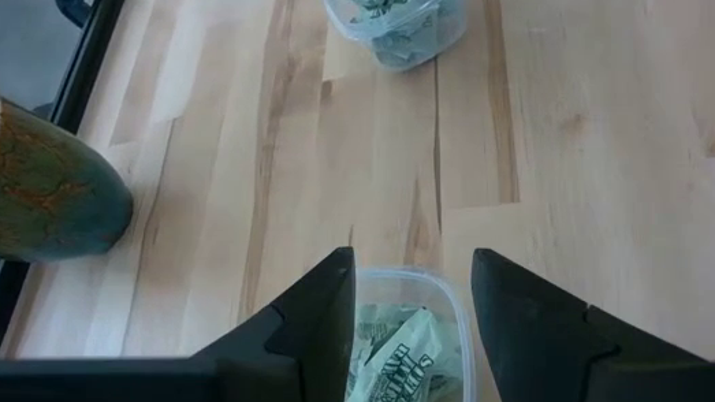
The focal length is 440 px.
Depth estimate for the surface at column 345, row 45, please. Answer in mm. 329mm
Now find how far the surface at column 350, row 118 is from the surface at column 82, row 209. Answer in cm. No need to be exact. 19cm
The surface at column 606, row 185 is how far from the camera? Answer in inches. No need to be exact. 9in
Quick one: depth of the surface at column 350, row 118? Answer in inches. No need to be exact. 12in
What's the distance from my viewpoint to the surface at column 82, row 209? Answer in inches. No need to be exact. 12in
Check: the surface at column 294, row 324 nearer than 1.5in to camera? no
